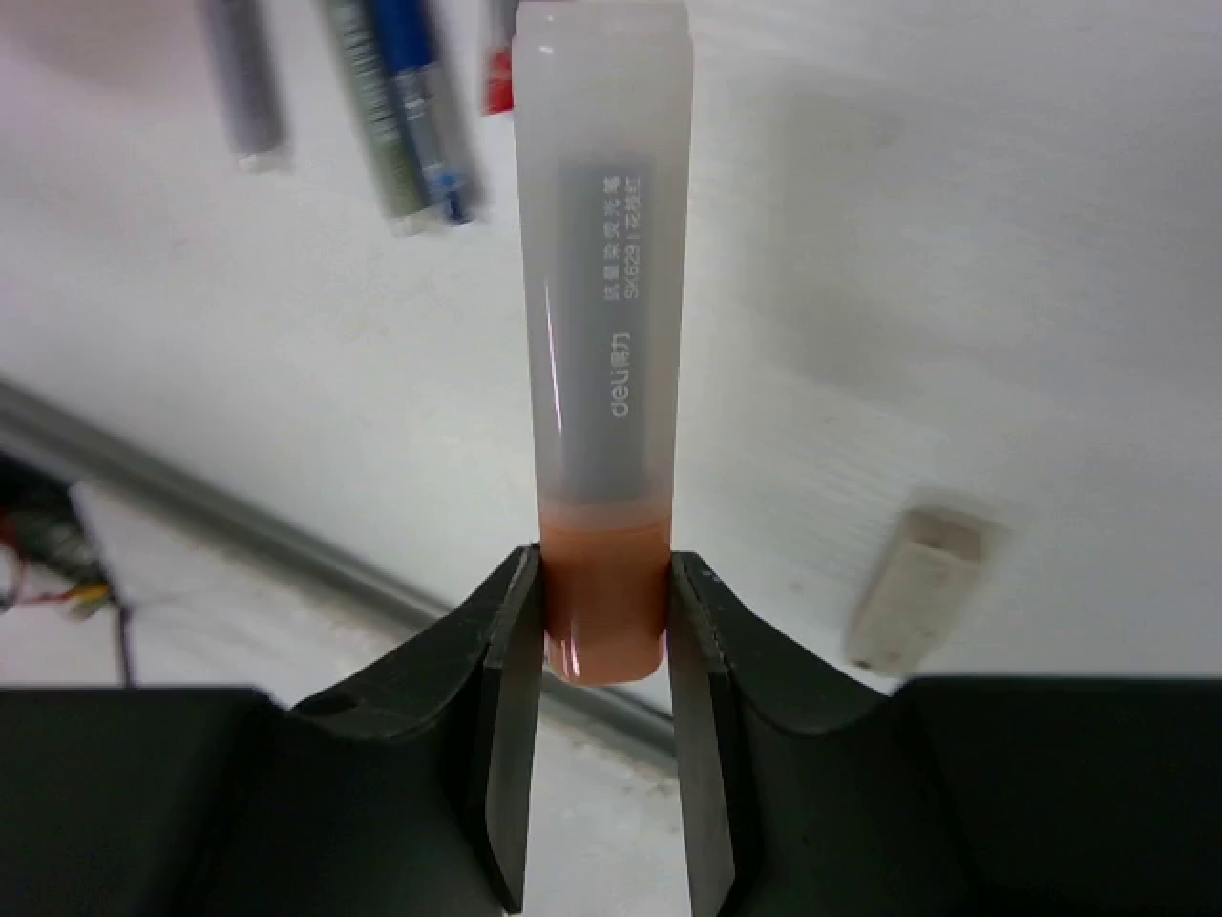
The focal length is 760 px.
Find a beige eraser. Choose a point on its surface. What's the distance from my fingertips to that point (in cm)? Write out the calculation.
Where the fingertips would meet: at (604, 560), depth ≈ 14.9 cm
Beige eraser: at (913, 602), depth ≈ 19.7 cm
Ahead = object depth − fingertip depth = 19.7 − 14.9 = 4.8 cm
Right of the fingertips ≈ 8.1 cm
Down from the fingertips ≈ 1.8 cm
Total distance = √(ahead² + right² + down²) = √(4.8² + 8.1² + 1.8²) = 9.6 cm
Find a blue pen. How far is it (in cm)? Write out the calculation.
Position in the image: (417, 77)
Edges: (402, 115), (448, 103)
Span in pixels = √((448 − 402)² + (115 − 103)²) = 48 px
Real span ≈ 1.1 cm
Distance from the camera = focal length × real span / span in pixels = 760 × 1.1 / 48 = 17.4 cm
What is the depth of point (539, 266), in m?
0.106
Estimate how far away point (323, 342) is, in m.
0.243
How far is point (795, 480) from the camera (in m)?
0.202
